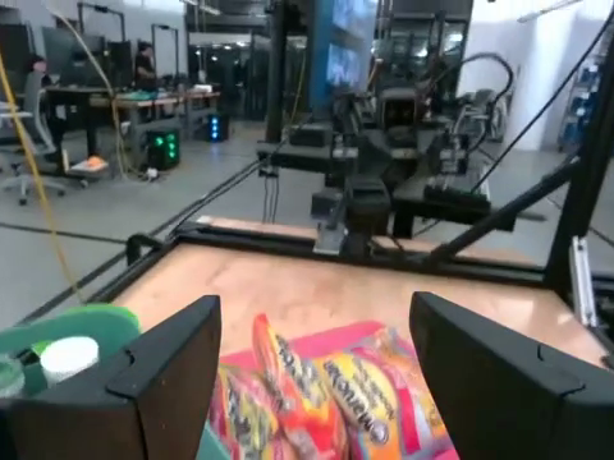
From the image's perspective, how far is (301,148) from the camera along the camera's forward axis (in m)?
1.211

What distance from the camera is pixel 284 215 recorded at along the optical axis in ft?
11.634

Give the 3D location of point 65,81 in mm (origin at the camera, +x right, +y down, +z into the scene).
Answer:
(-2494, -1542, 4083)

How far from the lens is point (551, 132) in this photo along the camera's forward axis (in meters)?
5.501

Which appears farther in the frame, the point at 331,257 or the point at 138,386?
the point at 331,257

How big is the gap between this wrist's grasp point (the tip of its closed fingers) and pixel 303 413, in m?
0.242

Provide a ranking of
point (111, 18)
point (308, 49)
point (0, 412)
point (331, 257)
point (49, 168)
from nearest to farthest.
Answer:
point (0, 412) < point (331, 257) < point (308, 49) < point (49, 168) < point (111, 18)

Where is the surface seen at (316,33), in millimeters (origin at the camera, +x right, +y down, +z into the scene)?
(23, -514, 1091)

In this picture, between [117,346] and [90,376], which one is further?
[117,346]

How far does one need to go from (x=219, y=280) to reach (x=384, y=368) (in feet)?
1.252

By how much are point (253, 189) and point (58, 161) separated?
6.656 feet

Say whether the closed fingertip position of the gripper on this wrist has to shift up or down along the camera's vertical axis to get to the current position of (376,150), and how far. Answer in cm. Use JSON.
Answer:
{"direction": "up", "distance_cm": 12.5}

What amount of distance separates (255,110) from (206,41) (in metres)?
1.113

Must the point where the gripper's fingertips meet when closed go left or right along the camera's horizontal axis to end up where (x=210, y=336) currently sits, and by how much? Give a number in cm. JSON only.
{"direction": "left", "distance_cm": 2.3}

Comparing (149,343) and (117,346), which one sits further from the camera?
(117,346)

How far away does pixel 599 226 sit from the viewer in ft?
12.409

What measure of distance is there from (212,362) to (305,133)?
1174 millimetres

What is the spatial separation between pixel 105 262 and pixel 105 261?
0.024 meters

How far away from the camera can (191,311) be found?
0.092 m

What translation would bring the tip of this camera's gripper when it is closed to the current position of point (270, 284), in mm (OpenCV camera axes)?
(-66, 73, 601)

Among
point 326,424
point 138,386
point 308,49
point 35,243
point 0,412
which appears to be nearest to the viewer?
point 0,412

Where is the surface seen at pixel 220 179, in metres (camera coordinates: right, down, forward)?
(-1.020, -0.590, 4.797)

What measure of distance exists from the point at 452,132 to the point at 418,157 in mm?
77

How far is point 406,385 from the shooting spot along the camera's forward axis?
1.302 ft

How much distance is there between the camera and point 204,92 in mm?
5584

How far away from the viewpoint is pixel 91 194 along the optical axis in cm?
391.4

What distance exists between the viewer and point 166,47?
5372mm
